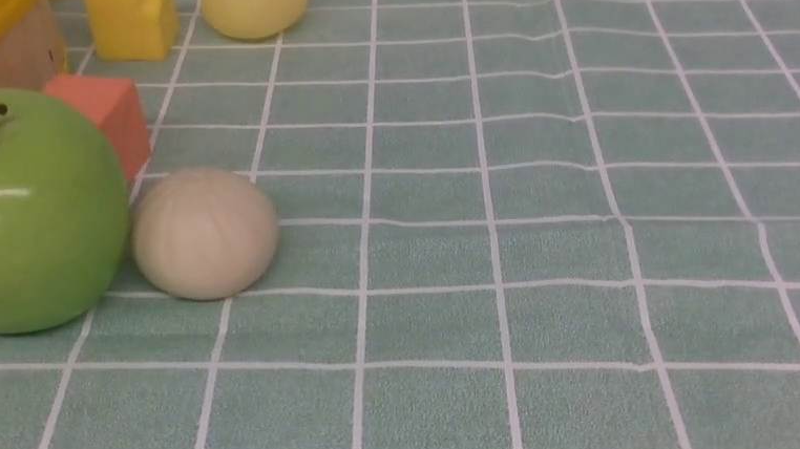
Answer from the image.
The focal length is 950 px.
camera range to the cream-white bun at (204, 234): 33.0 centimeters.
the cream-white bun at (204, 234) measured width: 5.3 centimeters.
